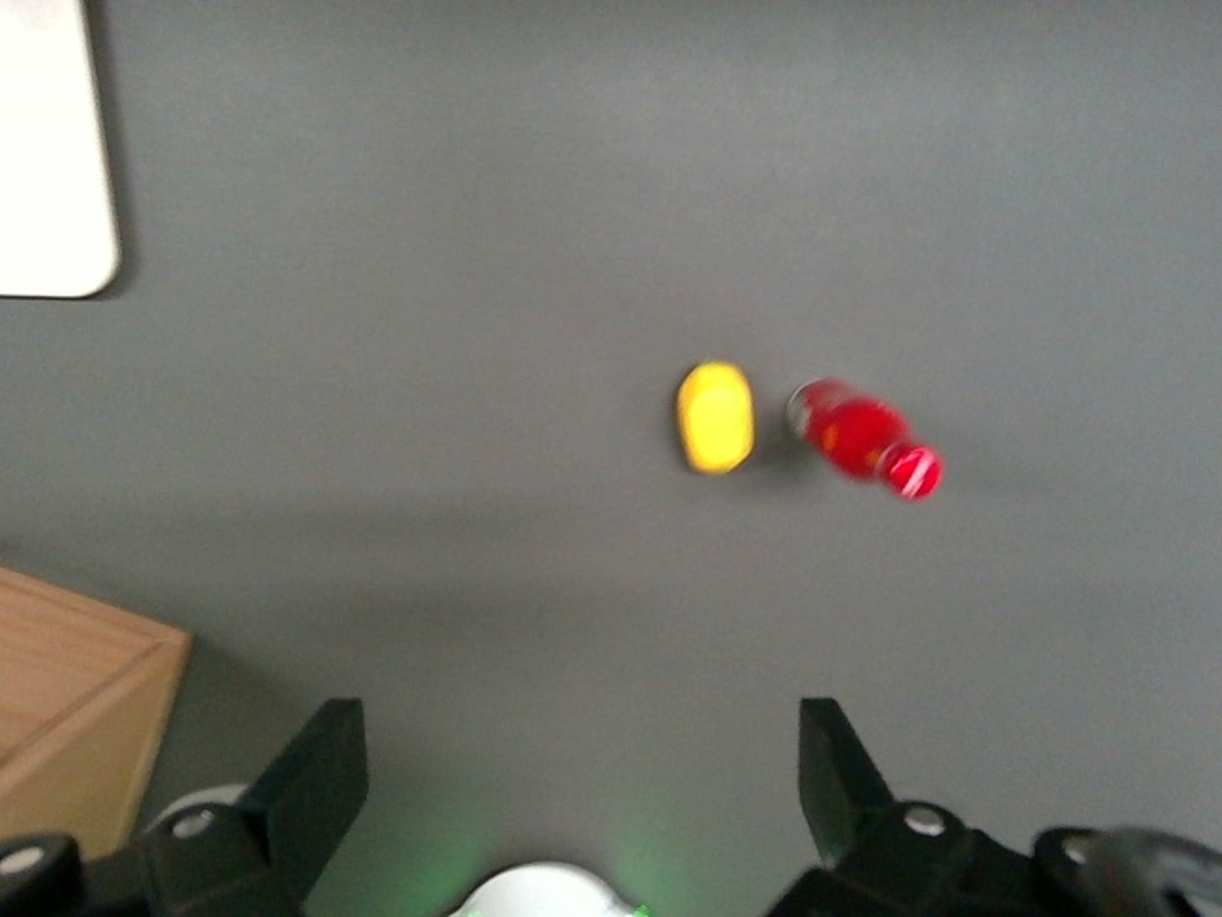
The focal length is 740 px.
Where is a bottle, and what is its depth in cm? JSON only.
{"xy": [854, 428], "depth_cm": 44.2}
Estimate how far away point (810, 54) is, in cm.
49.6
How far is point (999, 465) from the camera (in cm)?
57.2
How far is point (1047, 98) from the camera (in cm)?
50.8
